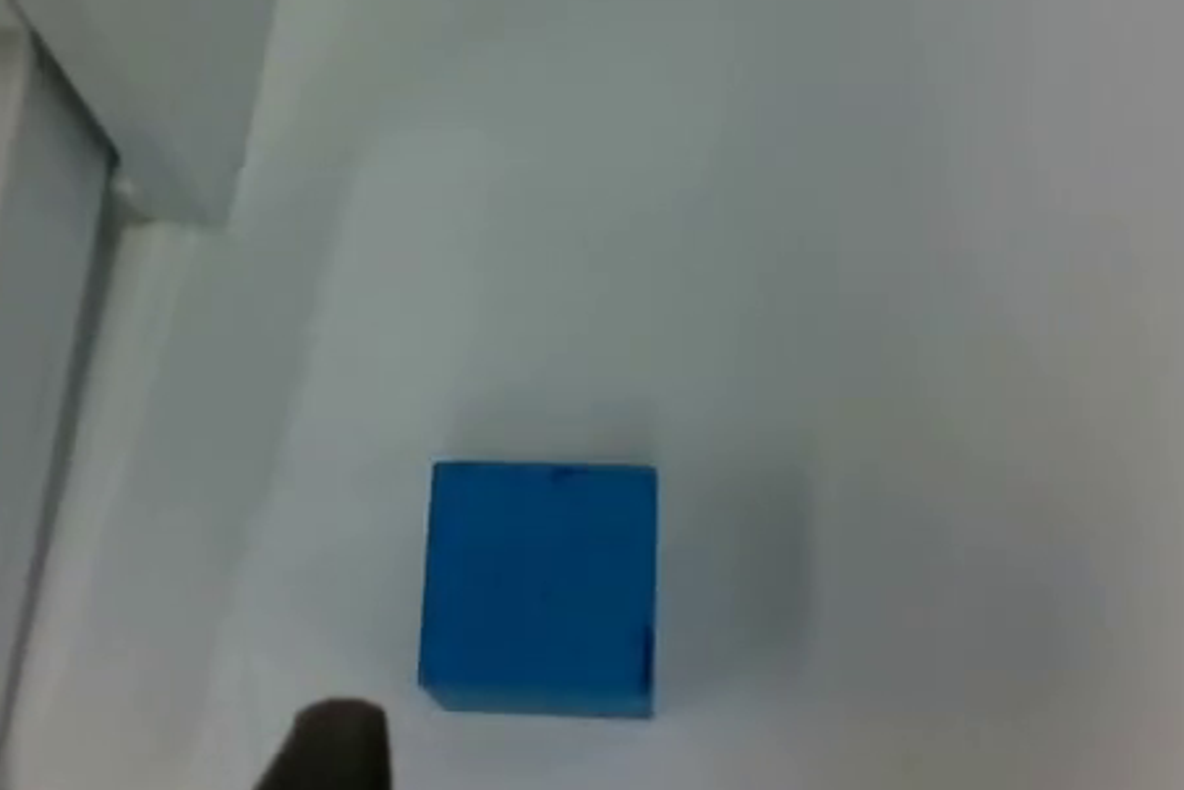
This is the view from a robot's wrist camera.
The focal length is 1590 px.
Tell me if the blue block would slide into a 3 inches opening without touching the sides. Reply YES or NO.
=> YES
